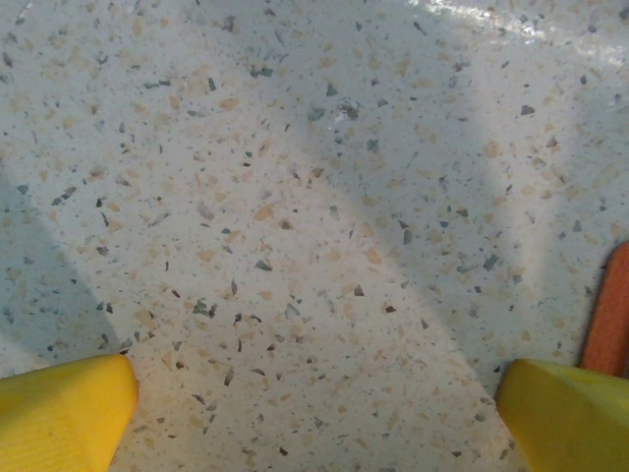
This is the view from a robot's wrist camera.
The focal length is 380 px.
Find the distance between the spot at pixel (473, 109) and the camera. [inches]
3.4 in
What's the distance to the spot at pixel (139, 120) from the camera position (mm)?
89 mm
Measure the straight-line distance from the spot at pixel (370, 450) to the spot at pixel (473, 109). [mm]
84 mm
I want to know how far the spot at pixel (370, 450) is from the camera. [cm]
9.2 cm
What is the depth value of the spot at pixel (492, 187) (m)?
0.087 m
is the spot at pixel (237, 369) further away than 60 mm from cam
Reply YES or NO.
YES
